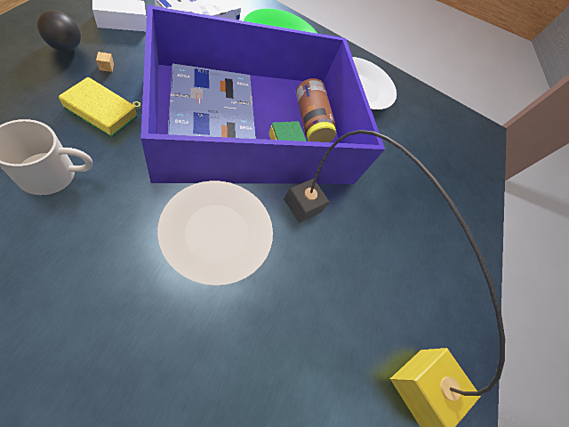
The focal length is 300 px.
Operator: Report the depth value at the mug at pixel (x=31, y=148).
a. 219mm
b. 478mm
c. 100mm
Robot: b. 478mm
Operator: Report the depth value at the spot at (x=202, y=124).
a. 576mm
b. 289mm
Robot: a. 576mm
Operator: Report the depth value at the jar at pixel (x=316, y=111).
a. 155mm
b. 311mm
c. 622mm
Robot: c. 622mm
Operator: Report the depth value at the spot at (x=145, y=289).
a. 452mm
b. 212mm
Robot: a. 452mm
Operator: Report the depth value at the block at pixel (x=120, y=14).
a. 1346mm
b. 639mm
Robot: b. 639mm
Operator: Report the depth value at the cube at pixel (x=105, y=61).
a. 1296mm
b. 589mm
Robot: b. 589mm
Operator: How far away does the spot at (x=277, y=80) sit from the point where this was shot?
a. 396mm
b. 723mm
Robot: b. 723mm
Operator: Hey, which is nearer the camera, the spot at (x=341, y=335) or the spot at (x=262, y=129)?
a. the spot at (x=341, y=335)
b. the spot at (x=262, y=129)
Robot: a. the spot at (x=341, y=335)
